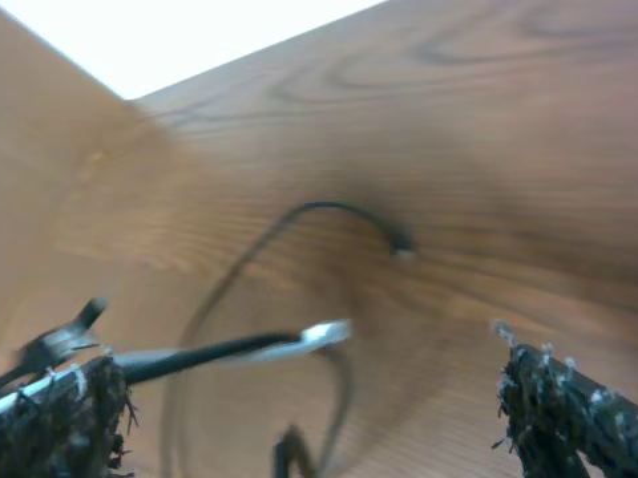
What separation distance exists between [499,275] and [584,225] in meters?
0.055

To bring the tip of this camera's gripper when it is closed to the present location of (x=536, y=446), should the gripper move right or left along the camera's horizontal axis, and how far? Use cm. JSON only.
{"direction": "right", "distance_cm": 4.8}

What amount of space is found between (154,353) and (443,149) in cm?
34.4

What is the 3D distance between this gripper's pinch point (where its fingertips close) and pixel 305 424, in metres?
0.229

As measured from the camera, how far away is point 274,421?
319 mm

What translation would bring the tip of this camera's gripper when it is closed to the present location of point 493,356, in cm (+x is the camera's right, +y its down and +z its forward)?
(10.4, 3.3, 15.6)

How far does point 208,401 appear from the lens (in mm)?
367

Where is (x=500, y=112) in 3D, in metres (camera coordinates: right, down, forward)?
(0.135, -0.095, 0.325)

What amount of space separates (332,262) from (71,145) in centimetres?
71.5

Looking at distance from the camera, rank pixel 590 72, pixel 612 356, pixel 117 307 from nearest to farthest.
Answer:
pixel 612 356 → pixel 590 72 → pixel 117 307

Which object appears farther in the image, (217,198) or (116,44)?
(116,44)

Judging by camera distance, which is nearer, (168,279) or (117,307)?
(168,279)

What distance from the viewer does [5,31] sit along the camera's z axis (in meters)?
0.733

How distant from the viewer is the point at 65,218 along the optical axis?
0.794 m

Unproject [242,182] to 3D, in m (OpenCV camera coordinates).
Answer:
(-0.088, -0.065, 0.490)

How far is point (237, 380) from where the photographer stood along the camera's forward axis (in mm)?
358

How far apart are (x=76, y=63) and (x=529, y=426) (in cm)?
97.4

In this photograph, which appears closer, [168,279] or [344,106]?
[344,106]

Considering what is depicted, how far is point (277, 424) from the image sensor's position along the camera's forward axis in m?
0.317

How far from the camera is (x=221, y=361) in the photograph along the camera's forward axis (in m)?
0.380

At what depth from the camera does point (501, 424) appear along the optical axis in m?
0.234

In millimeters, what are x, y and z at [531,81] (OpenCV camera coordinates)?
(156, -116, 322)

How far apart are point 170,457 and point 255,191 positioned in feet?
0.873

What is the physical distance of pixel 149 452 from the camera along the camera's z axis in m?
0.383

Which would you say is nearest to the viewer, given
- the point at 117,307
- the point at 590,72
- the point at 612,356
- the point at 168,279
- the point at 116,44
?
the point at 612,356

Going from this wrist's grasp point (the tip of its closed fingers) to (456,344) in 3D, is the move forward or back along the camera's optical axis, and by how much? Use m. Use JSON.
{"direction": "forward", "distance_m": 0.172}

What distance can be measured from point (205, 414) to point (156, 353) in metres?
0.111
